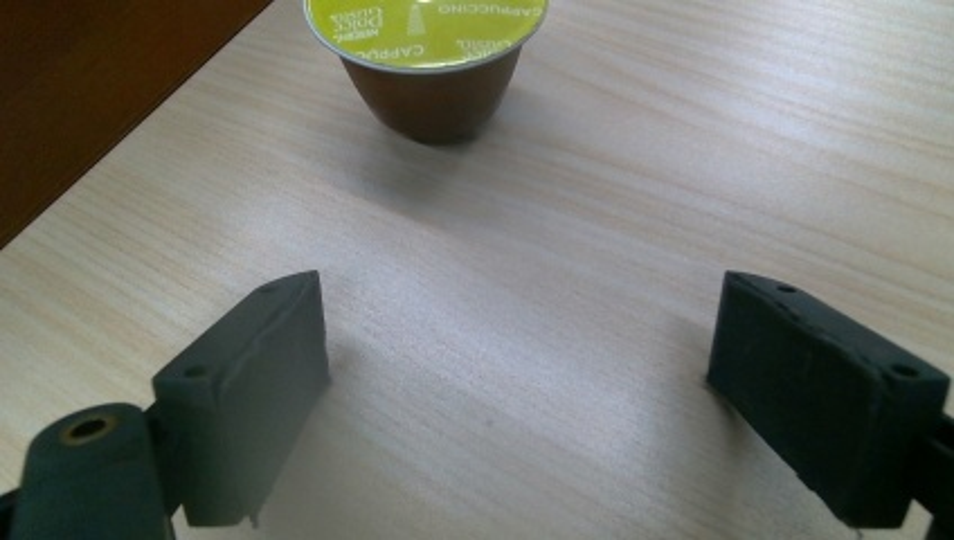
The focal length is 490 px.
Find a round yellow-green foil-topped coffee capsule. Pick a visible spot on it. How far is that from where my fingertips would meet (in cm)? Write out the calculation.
Where the fingertips would meet: at (514, 298), depth: about 11.2 cm
Round yellow-green foil-topped coffee capsule: at (392, 34), depth: about 10.0 cm
Ahead = object depth - fingertip depth = 10.0 - 11.2 = -1.2 cm
Right of the fingertips: about -2.6 cm
Down from the fingertips: about -5.5 cm
Straight-line distance = sqrt(ahead^2 + right^2 + down^2) = sqrt((-1.2)^2 + (-2.6)^2 + (-5.5)^2) = 6.2 cm
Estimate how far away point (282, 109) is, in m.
0.145
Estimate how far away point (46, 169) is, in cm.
12.3
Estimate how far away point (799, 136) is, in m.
0.137
